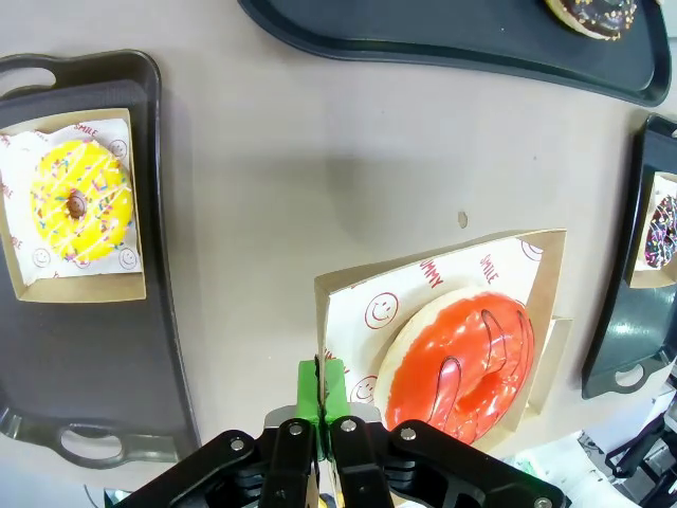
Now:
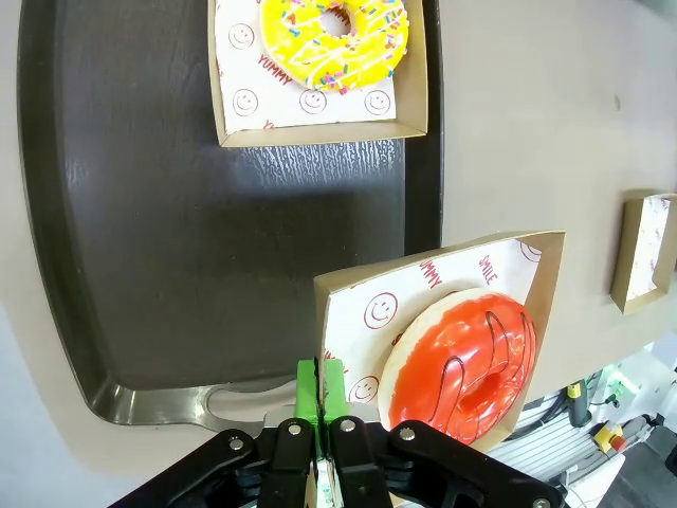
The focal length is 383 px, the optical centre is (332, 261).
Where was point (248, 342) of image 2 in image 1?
[77, 406]
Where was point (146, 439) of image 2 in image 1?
[34, 450]
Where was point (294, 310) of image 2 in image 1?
[101, 393]
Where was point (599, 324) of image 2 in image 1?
hidden
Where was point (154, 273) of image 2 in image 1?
[17, 354]
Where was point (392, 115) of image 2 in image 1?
[139, 269]
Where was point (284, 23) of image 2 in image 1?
[36, 216]
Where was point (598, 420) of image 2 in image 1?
hidden
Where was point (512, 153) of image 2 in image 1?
[281, 290]
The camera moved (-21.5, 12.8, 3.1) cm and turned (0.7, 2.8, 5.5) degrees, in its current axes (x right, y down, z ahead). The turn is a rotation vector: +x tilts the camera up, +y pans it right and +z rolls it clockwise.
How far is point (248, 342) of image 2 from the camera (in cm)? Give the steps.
In image 1: (77, 406)
Lens distortion: too large to triangulate
Depth by eye ≈ 29.0 cm
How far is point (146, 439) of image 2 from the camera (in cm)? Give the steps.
In image 1: (34, 450)
Lens distortion: too large to triangulate
Depth by eye ≈ 29.6 cm
